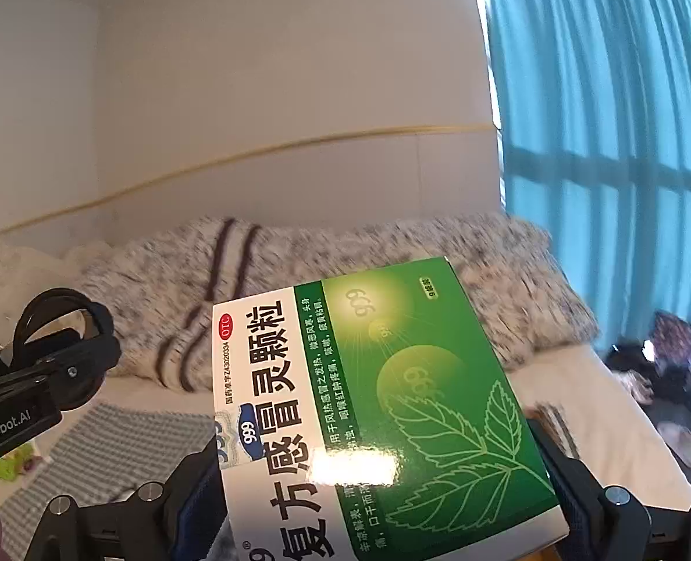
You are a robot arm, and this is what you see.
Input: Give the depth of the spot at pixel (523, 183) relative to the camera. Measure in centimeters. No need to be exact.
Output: 137
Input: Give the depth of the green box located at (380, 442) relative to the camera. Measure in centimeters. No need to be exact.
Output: 8
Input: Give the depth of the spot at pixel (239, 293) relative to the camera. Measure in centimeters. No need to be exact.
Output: 111
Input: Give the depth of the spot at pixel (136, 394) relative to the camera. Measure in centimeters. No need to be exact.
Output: 83
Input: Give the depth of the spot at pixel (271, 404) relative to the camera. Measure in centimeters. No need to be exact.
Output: 9
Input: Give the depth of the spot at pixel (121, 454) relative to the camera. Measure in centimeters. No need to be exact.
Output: 58
